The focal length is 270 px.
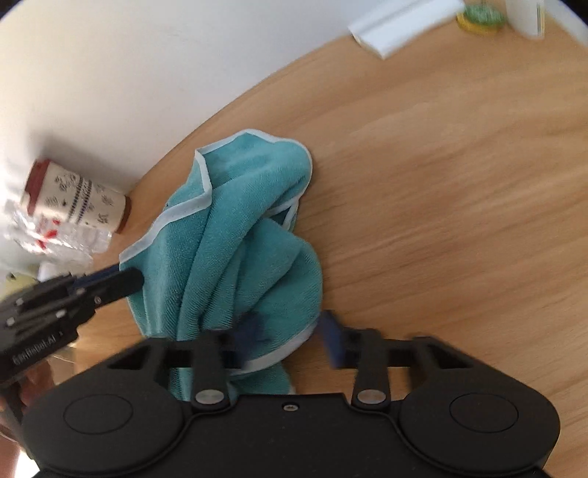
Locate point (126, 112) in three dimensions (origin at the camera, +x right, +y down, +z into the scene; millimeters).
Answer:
(-219, -187, 286)

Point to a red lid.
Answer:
(36,179)

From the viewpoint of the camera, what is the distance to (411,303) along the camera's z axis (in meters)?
0.161

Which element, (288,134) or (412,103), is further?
(288,134)

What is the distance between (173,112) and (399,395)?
384mm

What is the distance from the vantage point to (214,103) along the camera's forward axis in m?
0.311

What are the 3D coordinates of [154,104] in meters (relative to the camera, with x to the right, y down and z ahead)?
(-0.177, -0.192, 0.289)

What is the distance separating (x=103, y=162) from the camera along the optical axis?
13.94 inches

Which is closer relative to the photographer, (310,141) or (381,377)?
(381,377)

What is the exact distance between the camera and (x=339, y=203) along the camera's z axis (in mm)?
210

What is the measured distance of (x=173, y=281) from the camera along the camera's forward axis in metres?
0.160

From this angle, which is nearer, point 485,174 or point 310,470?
point 310,470

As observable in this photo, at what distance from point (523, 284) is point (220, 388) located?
0.168m

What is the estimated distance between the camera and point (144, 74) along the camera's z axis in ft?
0.799

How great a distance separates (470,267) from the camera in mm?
145

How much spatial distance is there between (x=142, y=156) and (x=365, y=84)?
33.6 centimetres

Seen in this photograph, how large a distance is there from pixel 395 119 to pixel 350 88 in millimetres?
68

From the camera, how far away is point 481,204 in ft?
0.486

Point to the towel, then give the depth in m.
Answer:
[250, 228], 0.173 m
